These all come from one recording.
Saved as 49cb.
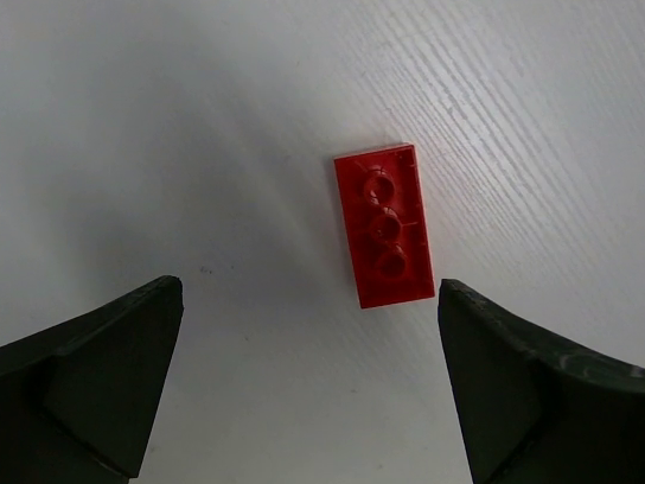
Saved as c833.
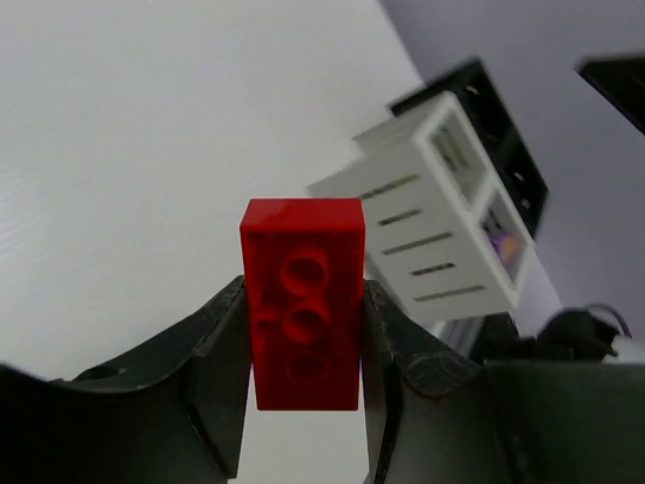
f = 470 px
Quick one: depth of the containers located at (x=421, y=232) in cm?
42.0
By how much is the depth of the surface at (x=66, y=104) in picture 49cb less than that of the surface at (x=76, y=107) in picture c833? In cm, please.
12.2
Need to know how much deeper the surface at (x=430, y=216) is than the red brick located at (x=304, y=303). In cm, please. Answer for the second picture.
28.1
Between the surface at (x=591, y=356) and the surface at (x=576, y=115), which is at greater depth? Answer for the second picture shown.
surface at (x=576, y=115)
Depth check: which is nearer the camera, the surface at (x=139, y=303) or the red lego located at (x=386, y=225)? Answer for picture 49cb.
surface at (x=139, y=303)
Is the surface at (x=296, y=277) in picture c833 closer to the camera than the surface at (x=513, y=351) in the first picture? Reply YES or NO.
NO
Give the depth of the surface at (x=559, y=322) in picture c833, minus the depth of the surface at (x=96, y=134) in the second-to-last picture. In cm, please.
31.6
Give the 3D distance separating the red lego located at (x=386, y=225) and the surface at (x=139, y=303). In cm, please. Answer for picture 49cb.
10.6
